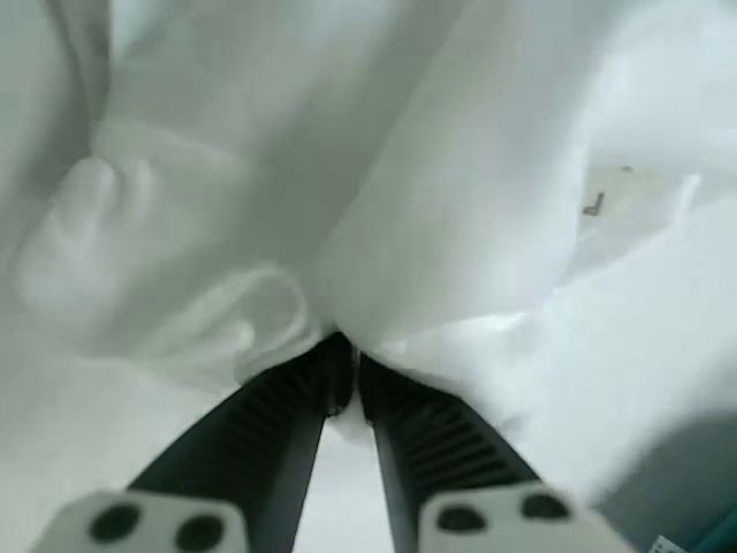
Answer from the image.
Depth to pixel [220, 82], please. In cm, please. Roughly 11.9 centimeters from the viewpoint.
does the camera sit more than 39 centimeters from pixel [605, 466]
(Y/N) N
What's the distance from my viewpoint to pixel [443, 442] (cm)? Estimated at 9.4 centimeters.
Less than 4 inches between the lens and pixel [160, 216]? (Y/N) N
